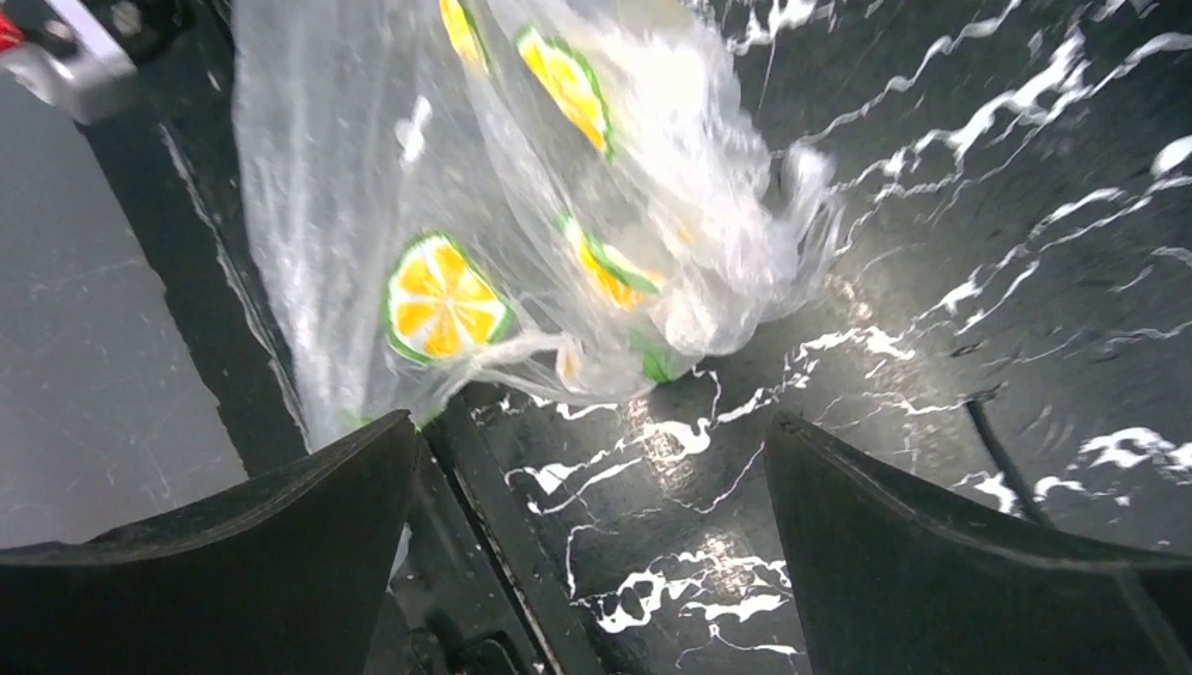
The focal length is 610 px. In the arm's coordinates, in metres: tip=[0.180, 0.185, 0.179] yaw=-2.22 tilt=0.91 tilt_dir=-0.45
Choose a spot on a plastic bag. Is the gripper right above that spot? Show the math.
Plastic bag: at (515, 231)
Where the gripper would land: (669, 386)
Offset right in the image ≈ -0.060 m
Offset up in the image ≈ 0.071 m
Image right, in the arm's axes = (cos(yaw), sin(yaw)) = (cos(-2.22), sin(-2.22)) = (-0.605, -0.797)
Image up, in the arm's axes = (-sin(yaw), cos(yaw)) = (0.797, -0.605)
Move = offset right · image right + offset up · image up = -0.060 · (-0.605, -0.797) + 0.071 · (0.797, -0.605) = (0.093, 0.005) m
New position = tip + move = (0.180, 0.185) + (0.093, 0.005) = (0.273, 0.190) m
Length of the move = √(0.093² + 0.005²) = 0.093 m
Lined up (within 0.02 m)? 0.093 ≥ 0.02, so no
